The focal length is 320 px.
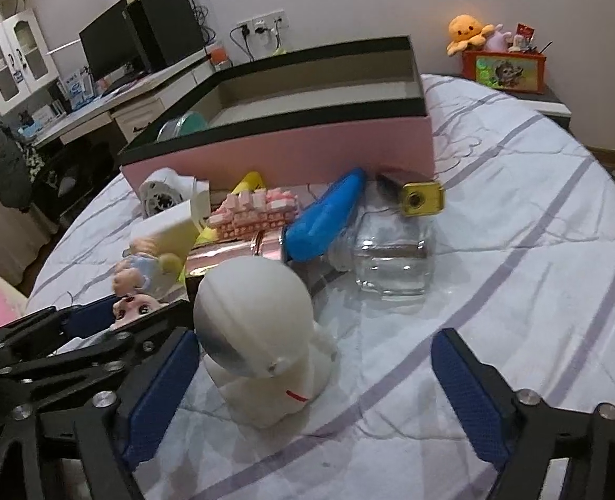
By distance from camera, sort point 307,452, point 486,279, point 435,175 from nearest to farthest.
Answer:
point 307,452, point 486,279, point 435,175

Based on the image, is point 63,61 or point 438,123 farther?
point 63,61

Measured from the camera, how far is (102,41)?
1.216m

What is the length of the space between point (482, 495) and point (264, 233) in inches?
5.80

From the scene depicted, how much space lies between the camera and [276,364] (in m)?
0.099

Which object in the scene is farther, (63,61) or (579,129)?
(63,61)

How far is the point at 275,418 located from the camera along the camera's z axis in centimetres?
11.8

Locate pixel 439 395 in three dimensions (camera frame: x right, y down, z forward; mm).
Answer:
(52, 58, 112)

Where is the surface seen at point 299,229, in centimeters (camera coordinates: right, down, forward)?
(-0.3, -0.9, 14.2)

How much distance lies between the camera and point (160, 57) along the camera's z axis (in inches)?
42.87

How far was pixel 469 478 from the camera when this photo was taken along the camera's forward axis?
0.278ft

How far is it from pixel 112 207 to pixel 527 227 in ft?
1.229

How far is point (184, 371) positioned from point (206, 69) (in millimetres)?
1489

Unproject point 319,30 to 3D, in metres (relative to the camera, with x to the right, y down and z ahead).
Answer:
(0.049, -0.940, 1.169)

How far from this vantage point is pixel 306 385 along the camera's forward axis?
11.5 cm

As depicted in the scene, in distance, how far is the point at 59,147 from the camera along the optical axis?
4.737ft

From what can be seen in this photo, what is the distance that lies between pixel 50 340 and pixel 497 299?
222 mm

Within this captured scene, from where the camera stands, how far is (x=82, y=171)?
1530mm

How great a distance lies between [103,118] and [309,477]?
1524 mm

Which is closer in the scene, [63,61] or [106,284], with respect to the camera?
[106,284]

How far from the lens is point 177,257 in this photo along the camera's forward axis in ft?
0.617

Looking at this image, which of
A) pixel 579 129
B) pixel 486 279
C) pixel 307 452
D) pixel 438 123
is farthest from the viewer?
pixel 579 129

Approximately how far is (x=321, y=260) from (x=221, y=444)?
0.358 feet
